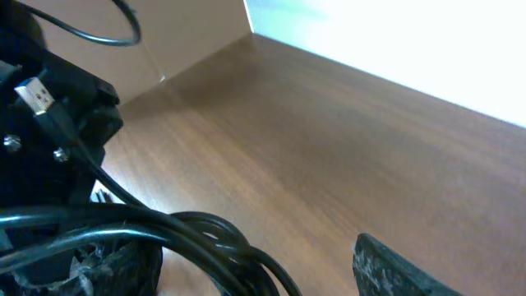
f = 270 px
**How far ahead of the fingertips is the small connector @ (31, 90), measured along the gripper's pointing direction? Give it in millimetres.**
55

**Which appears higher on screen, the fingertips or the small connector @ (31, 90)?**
the small connector @ (31, 90)

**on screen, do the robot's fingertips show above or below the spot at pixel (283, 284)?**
above

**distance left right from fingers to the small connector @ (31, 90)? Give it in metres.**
left: 0.111

